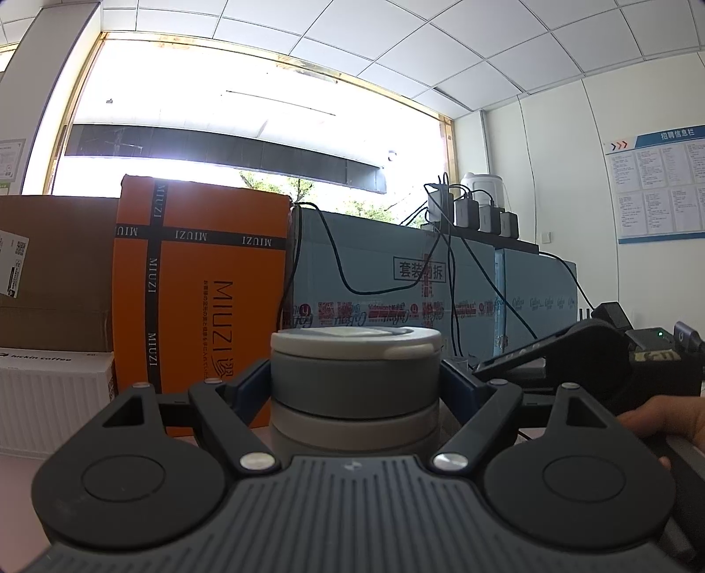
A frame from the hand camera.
**I'm trying to tell which is farther from the camera, the point at (283, 373) or the point at (139, 258).**
The point at (139, 258)

**Compute the norm of the vector from the point at (139, 258) to the point at (531, 29).**
262 centimetres

**Given the point at (303, 107) and the point at (531, 29), return the one closer to the camera.**
The point at (531, 29)

**Tell me if the point at (131, 257) is nearer to the camera than 70 centimetres. Reply YES or NO.**
YES

**Quick one: the point at (527, 260) or the point at (563, 221), which is farther out from the camera?**
The point at (563, 221)

**Determine the distance from the point at (563, 221) to the point at (303, 107).**
268 centimetres

**What is the Euclidean distance between the point at (283, 373) and the point at (131, 257)?**
29 centimetres

